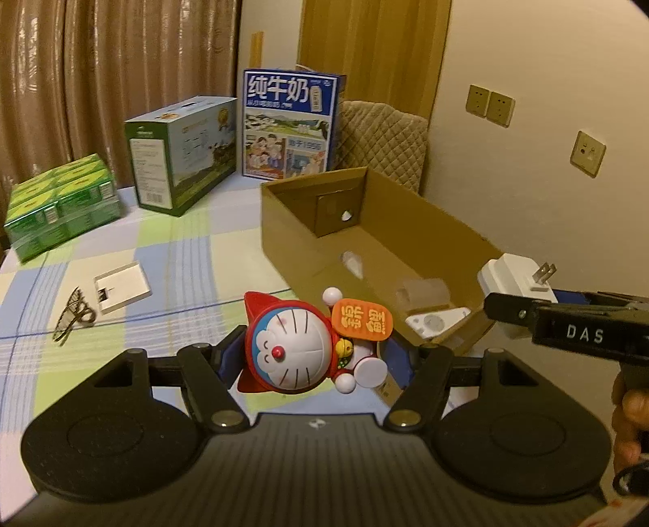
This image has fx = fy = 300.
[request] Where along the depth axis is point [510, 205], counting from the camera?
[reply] 737 mm.
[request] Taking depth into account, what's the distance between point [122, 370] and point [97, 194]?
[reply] 585 mm.
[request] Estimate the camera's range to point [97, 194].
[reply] 487 mm.
